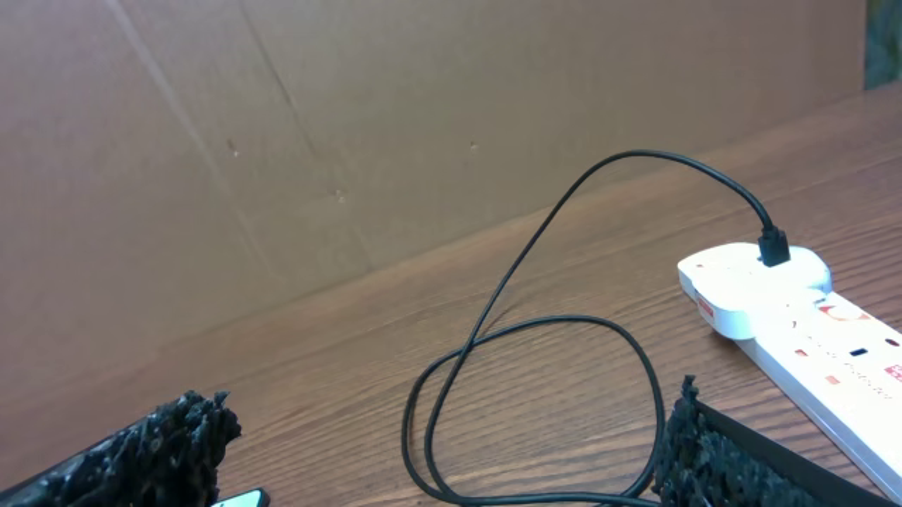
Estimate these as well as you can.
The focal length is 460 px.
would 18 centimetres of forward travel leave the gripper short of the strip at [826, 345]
No

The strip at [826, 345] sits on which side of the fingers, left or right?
Right

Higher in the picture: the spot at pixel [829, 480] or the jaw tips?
The jaw tips

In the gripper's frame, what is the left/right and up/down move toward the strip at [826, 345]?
Right 21.3 centimetres, then down 8.3 centimetres

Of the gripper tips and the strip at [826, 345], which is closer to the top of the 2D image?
The strip at [826, 345]

